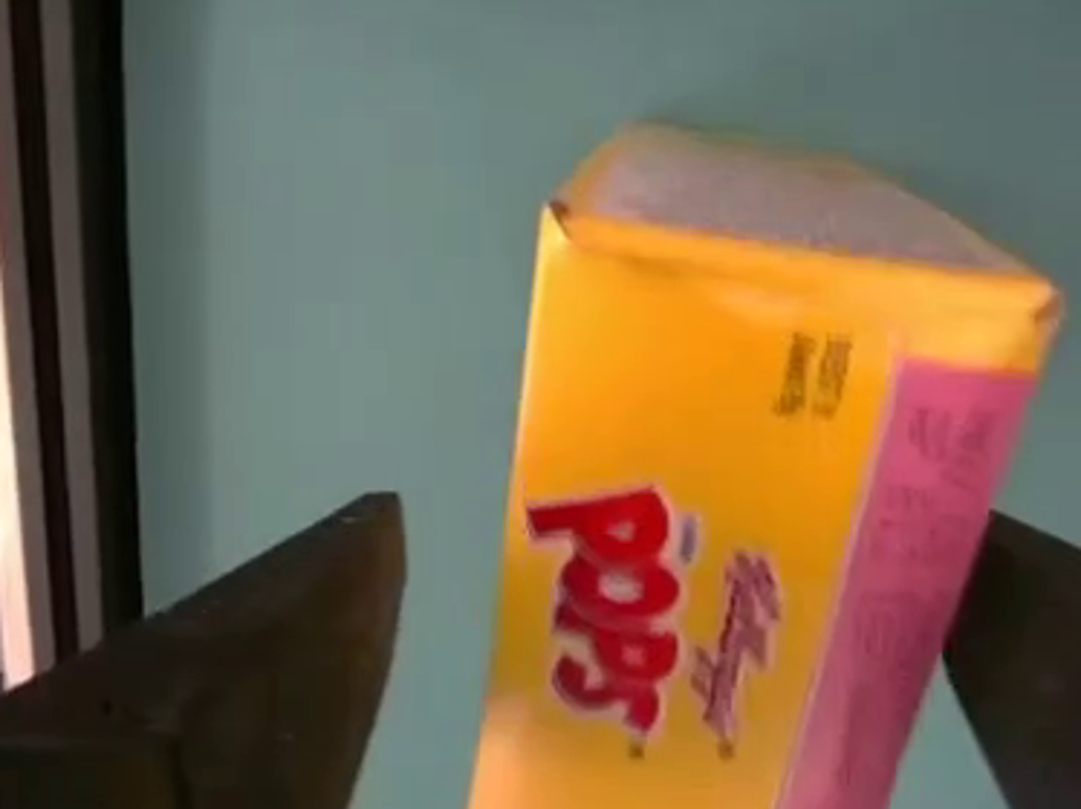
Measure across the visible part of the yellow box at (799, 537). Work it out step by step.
Physical size ≈ 4.1 cm
Edges: (510, 482), (970, 570)
Size in pixels = √((970 - 510)² + (570 - 482)²) = 468 px
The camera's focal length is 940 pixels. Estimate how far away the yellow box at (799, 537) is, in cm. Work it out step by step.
Distance = focal length × physical size / size in pixels = 940 × 4.1 / 468 = 8.2 cm
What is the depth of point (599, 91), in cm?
19.0
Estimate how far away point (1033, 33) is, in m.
0.178
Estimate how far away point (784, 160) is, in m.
0.163
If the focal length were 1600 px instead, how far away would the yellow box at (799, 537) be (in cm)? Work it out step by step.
Distance = focal length × physical size / size in pixels = 1600 × 4.1 / 468 = 14.0 cm
